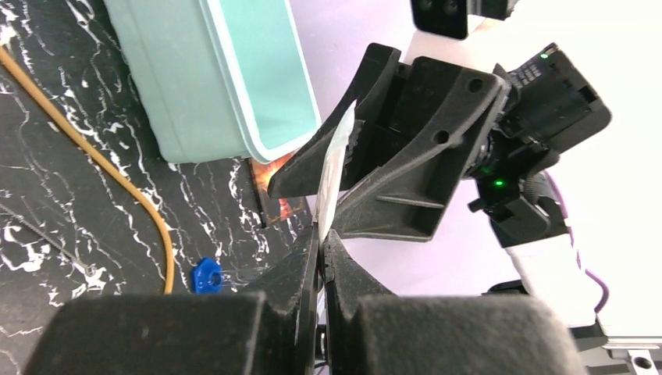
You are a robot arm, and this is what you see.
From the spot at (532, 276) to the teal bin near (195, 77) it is 41.0cm.
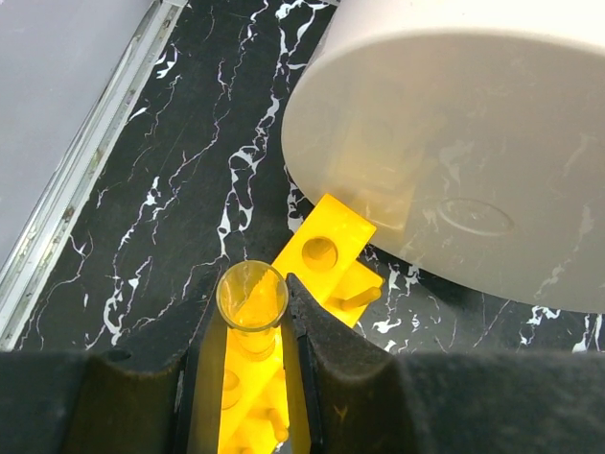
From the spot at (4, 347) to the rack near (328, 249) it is 26.6cm.
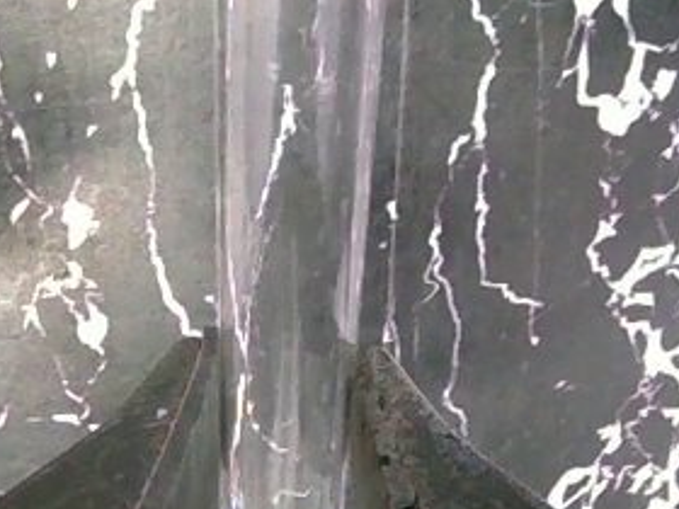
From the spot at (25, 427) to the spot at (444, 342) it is 9.8cm.
